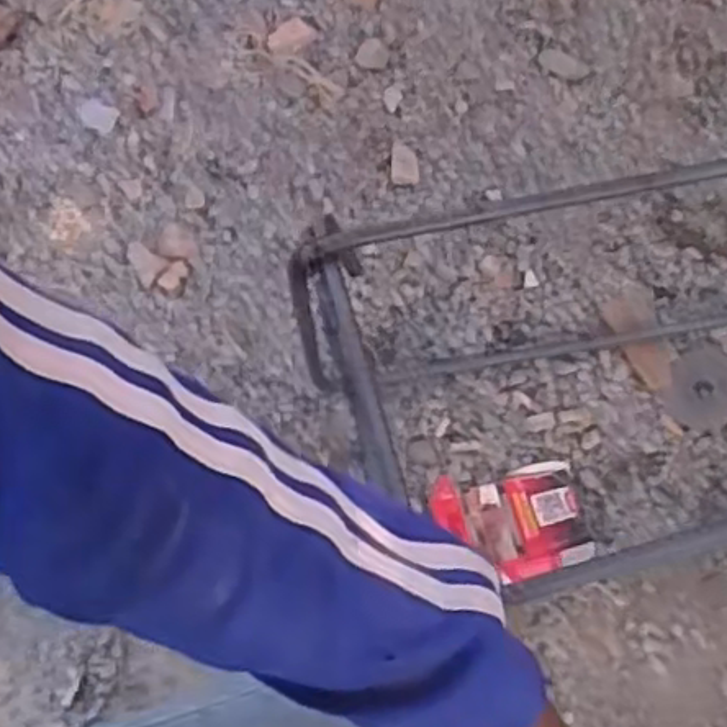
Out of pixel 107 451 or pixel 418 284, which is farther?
pixel 418 284

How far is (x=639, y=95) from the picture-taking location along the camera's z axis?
2.985 ft

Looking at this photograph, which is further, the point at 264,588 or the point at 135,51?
the point at 135,51

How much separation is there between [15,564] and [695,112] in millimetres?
777

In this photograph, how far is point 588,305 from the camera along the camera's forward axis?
818mm

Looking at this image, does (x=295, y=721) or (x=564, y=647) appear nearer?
(x=295, y=721)

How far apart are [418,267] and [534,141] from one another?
16.3 centimetres

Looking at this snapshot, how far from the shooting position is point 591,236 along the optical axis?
33.74 inches

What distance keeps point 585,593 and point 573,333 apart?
0.674 ft

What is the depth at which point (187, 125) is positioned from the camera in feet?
2.921

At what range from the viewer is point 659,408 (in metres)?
0.793

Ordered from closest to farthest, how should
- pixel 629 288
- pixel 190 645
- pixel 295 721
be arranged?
pixel 190 645, pixel 295 721, pixel 629 288

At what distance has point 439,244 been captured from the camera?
2.790 ft

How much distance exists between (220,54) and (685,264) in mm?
461

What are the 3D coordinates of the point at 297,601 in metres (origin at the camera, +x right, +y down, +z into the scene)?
(-0.022, 0.081, 0.348)

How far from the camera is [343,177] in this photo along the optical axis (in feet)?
2.893

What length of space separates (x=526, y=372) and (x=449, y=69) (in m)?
0.310

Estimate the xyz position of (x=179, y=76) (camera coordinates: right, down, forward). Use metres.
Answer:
(-0.169, -0.264, 0.917)

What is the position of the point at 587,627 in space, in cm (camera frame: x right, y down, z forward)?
(16.3, 19.2, 73.4)

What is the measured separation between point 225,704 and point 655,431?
406 millimetres

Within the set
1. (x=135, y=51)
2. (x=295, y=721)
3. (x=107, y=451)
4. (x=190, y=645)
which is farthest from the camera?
(x=135, y=51)

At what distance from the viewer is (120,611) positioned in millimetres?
343

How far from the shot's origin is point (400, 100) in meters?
0.903
